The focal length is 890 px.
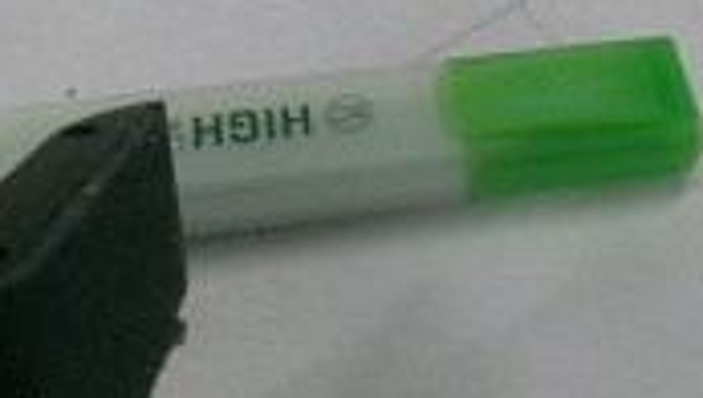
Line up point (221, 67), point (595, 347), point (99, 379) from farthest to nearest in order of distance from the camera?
point (221, 67) > point (595, 347) > point (99, 379)

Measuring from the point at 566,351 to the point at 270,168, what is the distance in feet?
0.18

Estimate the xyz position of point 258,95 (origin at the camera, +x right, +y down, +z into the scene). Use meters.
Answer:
(-0.015, -0.017, 0.147)

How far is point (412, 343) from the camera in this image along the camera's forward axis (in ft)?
0.45

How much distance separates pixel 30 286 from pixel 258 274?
0.07m

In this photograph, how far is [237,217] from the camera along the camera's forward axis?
14.2cm

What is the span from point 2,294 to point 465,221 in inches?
3.44

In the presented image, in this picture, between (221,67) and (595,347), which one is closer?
(595,347)

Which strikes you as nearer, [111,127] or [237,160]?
[111,127]

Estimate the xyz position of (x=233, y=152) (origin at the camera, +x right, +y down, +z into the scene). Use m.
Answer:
(-0.018, -0.007, 0.142)

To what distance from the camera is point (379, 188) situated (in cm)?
14.1

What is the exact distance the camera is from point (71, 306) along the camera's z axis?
0.08m

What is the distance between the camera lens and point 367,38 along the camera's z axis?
0.558 ft

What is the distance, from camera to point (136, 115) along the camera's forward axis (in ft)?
0.34

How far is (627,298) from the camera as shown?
13.8cm

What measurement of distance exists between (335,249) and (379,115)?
0.02m

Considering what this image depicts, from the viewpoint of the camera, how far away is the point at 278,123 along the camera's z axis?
5.66 inches

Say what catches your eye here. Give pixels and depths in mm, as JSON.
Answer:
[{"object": "green highlighter", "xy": [323, 136], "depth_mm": 142}]
